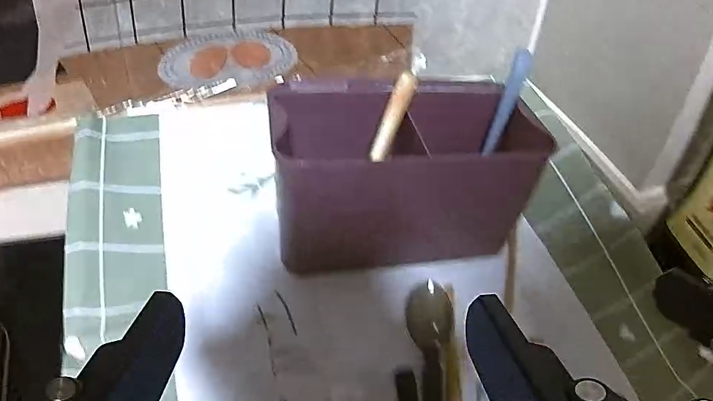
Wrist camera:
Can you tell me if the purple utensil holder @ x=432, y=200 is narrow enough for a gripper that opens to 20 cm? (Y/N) Y
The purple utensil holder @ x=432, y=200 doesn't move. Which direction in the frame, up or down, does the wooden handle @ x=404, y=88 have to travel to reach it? Down
